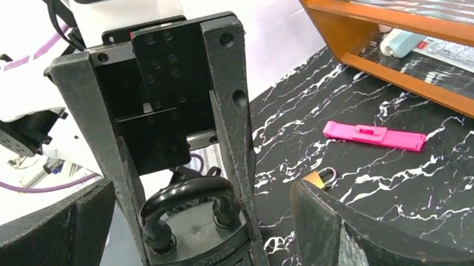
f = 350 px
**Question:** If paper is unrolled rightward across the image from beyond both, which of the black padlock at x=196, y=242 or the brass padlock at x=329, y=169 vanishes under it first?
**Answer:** The black padlock

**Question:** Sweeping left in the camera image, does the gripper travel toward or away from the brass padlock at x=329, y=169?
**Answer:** Away from

